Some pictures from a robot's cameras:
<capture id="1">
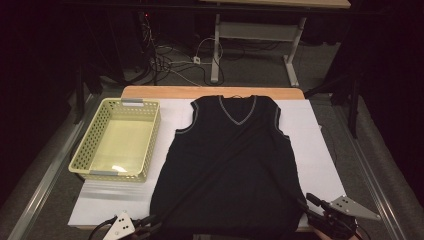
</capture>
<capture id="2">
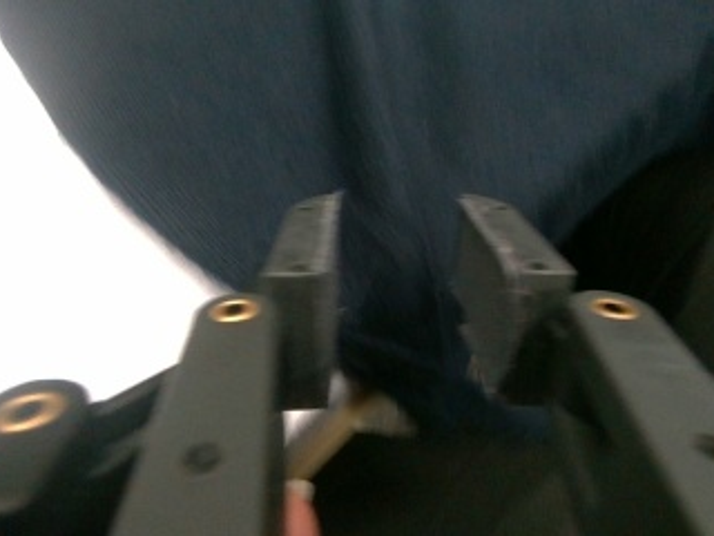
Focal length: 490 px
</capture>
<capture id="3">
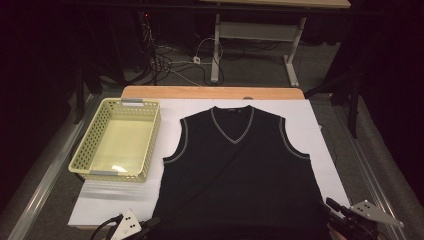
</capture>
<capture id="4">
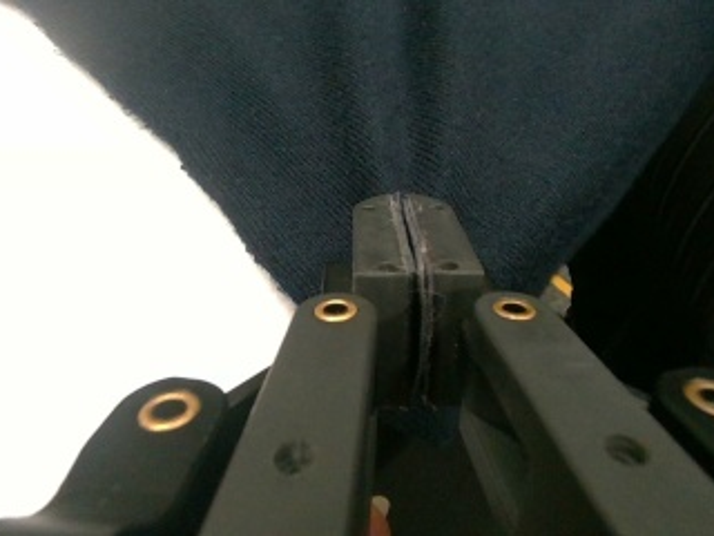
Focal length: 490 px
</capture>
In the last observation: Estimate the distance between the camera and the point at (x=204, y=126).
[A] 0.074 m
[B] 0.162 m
[B] 0.162 m
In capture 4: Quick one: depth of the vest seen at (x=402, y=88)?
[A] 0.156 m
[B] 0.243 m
[A] 0.156 m
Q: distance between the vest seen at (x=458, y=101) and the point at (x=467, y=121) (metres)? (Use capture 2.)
0.008 m
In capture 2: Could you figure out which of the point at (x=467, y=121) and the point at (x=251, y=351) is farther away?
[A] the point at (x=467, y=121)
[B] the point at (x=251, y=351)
[A] the point at (x=467, y=121)
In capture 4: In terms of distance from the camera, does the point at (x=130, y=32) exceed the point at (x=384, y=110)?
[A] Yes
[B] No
[A] Yes
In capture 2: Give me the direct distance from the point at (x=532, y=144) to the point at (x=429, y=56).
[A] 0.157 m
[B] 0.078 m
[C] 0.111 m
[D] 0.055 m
[D] 0.055 m
